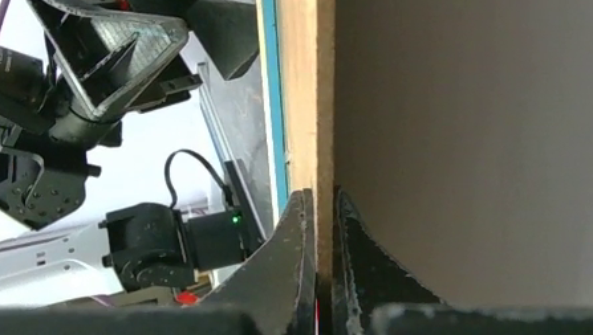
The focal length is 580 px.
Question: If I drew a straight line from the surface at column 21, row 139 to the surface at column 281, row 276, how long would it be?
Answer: Roughly 42.5 cm in a straight line.

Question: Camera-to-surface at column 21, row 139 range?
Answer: Approximately 45.7 cm.

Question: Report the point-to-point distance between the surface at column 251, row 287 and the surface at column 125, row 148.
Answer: Roughly 87.9 cm in a straight line.

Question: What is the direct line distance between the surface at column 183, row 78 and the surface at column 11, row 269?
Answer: Best guess: 29.9 cm.

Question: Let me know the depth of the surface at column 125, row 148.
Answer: That's 92.4 cm.

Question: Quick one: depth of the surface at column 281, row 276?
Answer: It's 9.0 cm away.

